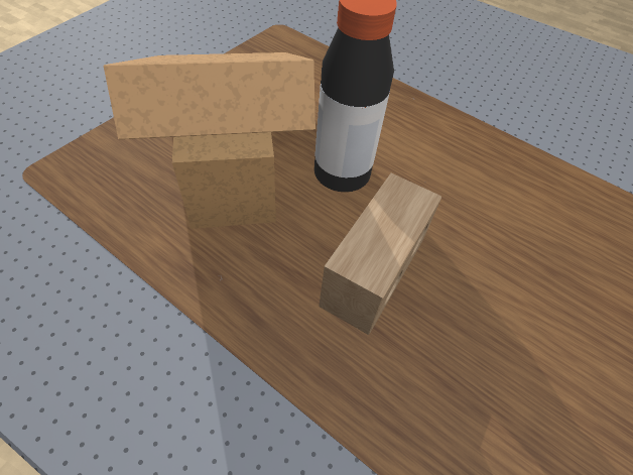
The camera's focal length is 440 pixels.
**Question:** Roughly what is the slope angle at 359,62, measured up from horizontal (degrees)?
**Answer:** 72 degrees

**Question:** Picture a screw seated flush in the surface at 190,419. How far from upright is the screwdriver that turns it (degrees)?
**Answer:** 0 degrees

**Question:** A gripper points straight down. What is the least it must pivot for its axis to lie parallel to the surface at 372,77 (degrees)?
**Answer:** 18 degrees

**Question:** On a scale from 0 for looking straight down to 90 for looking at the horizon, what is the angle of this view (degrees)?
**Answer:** 36 degrees

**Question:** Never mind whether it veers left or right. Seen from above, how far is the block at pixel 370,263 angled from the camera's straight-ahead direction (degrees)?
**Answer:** 27 degrees

